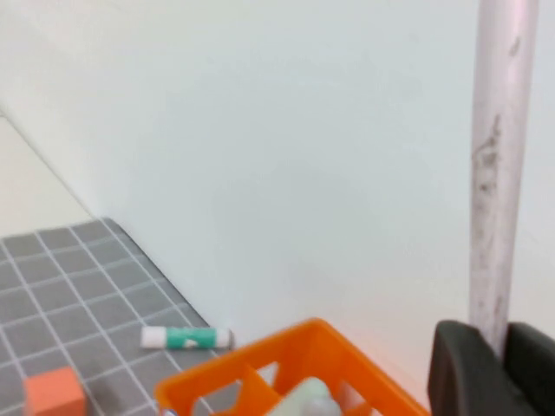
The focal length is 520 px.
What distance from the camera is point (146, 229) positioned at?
0.61m

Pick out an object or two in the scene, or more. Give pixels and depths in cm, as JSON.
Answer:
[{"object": "pale pink spoon handle", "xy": [503, 130], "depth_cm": 10.1}]

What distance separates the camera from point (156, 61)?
0.51 meters

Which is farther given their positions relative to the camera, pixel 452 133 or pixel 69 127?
pixel 69 127

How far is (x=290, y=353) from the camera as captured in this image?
0.38 m

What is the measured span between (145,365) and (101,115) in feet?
1.01

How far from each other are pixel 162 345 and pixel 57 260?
0.17 meters

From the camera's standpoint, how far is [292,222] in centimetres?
41.9

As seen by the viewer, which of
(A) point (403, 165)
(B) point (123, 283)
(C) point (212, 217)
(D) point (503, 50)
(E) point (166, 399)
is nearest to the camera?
(D) point (503, 50)

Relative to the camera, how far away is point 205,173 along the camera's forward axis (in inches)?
19.49

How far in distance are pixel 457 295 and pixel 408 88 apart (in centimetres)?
12.9

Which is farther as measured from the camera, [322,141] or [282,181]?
[282,181]

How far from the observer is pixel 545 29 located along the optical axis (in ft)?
0.84

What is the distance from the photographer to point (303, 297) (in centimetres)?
43.3

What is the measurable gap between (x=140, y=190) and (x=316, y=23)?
12.57 inches

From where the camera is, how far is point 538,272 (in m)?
0.28

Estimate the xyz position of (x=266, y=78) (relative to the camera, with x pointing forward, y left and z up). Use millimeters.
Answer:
(401, 7, 108)

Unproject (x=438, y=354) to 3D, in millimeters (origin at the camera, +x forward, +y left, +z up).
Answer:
(112, -34, -29)
